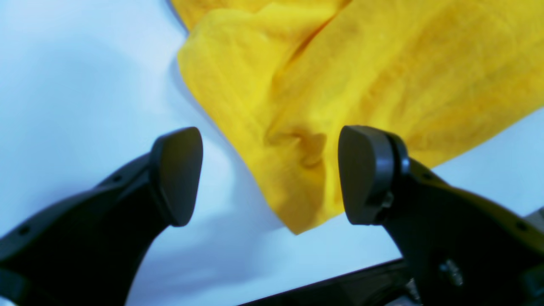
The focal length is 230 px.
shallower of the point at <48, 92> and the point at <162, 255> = point at <48, 92>
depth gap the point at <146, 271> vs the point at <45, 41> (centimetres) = 6
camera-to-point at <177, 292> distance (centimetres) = 21
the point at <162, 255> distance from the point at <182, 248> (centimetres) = 2
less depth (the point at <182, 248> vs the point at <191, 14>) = point at <191, 14>
